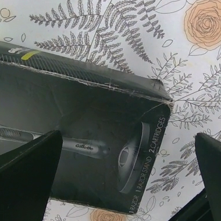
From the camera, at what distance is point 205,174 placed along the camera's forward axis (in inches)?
4.96

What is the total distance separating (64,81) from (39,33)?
0.216 ft

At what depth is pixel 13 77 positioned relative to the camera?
0.14m

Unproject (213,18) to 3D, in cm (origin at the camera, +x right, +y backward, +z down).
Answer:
(8.2, -17.4, -7.4)

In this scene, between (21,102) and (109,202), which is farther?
(109,202)

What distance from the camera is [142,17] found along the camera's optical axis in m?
0.18

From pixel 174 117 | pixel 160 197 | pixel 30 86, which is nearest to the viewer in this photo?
pixel 30 86

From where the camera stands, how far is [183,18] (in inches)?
6.92

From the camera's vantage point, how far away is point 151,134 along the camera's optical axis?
15.5 cm

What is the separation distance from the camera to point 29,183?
107 mm

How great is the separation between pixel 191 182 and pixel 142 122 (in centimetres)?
11.8

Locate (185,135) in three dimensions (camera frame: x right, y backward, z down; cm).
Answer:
(7.0, -21.0, 2.3)

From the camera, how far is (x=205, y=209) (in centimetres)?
23.8

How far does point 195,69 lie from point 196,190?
0.13 metres

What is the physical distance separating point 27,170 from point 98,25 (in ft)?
0.41

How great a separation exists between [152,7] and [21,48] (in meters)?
0.10

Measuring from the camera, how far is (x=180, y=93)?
19.7cm

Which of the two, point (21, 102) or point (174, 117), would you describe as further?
point (174, 117)

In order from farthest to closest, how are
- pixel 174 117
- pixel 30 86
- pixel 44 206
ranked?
pixel 174 117, pixel 30 86, pixel 44 206

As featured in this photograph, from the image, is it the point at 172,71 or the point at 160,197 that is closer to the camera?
the point at 172,71

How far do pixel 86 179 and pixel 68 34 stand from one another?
0.11 meters

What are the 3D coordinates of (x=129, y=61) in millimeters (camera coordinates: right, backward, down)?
(16, -189, -41)

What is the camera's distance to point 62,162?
0.543 ft
